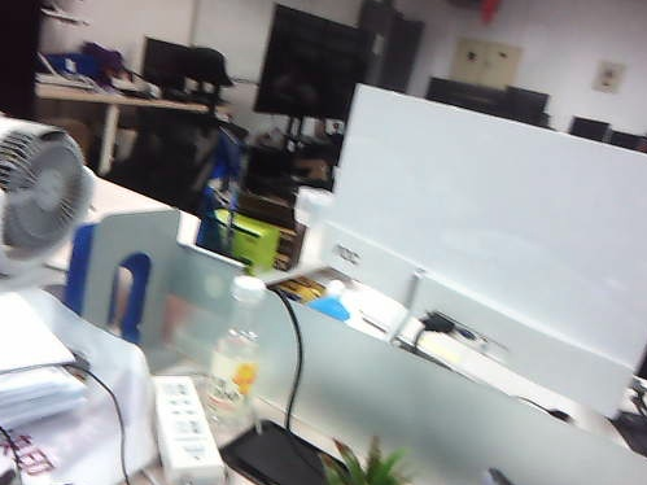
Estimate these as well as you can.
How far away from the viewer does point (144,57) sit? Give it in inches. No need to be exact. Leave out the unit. 180
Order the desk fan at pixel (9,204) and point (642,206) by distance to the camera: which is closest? point (642,206)
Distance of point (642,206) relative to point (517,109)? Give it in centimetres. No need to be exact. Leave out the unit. 450
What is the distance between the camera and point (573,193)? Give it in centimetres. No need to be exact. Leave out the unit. 75
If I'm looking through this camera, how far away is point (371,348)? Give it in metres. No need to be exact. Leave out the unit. 0.76
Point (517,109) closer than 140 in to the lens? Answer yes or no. no
